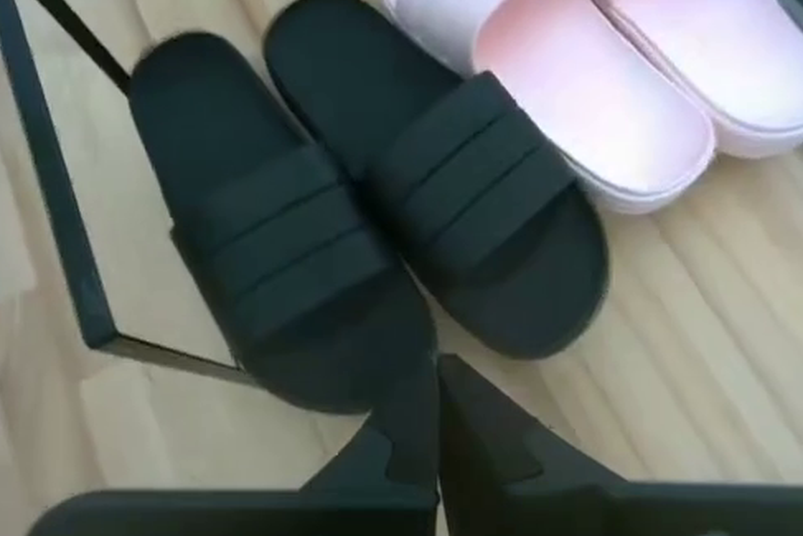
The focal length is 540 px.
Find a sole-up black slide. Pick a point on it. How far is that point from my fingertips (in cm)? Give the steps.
Where the fingertips would meet: pixel (437, 370), depth ≈ 10.9 cm
Sole-up black slide: pixel (312, 294), depth ≈ 25.5 cm
Ahead = object depth − fingertip depth = 25.5 − 10.9 = 14.6 cm
Right of the fingertips ≈ -4.5 cm
Down from the fingertips ≈ -1.1 cm
Straight-line distance = √(ahead² + right² + down²) = √(14.6² + (-4.5)² + (-1.1)²) = 15.3 cm
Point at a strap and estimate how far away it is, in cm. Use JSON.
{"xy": [444, 10], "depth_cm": 30.4}
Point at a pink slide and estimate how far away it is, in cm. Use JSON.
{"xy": [516, 28], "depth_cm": 30.2}
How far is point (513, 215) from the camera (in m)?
0.26
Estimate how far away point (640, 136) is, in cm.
29.0
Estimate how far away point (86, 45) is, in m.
0.29
